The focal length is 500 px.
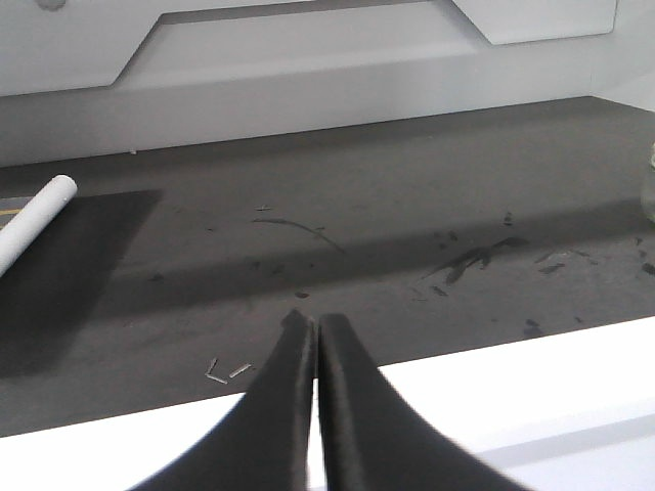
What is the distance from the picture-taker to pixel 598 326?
40.0cm

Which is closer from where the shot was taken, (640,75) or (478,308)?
(478,308)

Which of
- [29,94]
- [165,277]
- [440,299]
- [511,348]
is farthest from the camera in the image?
[29,94]

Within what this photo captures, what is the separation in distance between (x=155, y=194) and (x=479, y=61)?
2.258ft

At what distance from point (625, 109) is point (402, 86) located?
0.42m

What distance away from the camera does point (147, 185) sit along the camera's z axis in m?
0.79

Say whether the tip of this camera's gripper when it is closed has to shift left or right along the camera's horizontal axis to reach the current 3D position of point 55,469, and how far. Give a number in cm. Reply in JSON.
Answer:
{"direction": "left", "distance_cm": 15.2}

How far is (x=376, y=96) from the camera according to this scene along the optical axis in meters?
1.01

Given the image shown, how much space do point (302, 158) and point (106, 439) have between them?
608 millimetres

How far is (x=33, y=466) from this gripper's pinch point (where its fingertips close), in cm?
26.9

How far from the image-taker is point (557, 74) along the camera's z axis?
1.06m

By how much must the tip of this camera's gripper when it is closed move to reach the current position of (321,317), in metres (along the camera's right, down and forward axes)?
(0.005, 0.050, 0.305)

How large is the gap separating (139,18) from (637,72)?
95.1cm

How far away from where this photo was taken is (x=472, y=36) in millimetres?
993

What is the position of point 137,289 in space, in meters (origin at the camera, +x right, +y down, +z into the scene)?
(-0.178, 0.067, 0.506)

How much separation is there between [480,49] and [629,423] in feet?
2.74

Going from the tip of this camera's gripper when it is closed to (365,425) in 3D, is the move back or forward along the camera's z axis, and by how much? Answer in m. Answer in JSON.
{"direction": "back", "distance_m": 0.048}

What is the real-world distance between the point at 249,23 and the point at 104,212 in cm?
44.2

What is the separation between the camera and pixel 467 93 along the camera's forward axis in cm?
104.5

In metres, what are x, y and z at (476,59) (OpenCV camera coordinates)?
(0.322, -0.329, 1.017)

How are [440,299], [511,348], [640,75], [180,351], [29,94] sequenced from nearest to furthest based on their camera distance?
1. [511,348]
2. [180,351]
3. [440,299]
4. [29,94]
5. [640,75]

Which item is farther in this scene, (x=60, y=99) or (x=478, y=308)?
(x=60, y=99)

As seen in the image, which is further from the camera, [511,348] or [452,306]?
[452,306]

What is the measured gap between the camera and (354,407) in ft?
0.26

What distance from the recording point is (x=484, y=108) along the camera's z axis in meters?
1.06

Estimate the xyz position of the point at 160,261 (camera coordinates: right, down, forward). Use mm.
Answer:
(-172, 42, 558)

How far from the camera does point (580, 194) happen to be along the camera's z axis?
630mm
